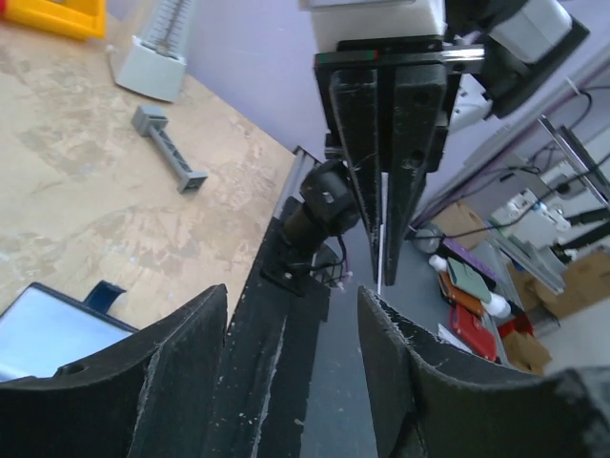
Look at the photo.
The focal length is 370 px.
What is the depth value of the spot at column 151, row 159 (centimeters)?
49.5 cm
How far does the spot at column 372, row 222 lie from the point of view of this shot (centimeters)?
21.2 cm
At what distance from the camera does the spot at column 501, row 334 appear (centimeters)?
257.0 cm
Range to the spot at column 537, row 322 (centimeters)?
269.9 cm
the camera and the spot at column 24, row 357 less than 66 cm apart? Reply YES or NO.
YES
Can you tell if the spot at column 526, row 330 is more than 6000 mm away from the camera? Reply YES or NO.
NO
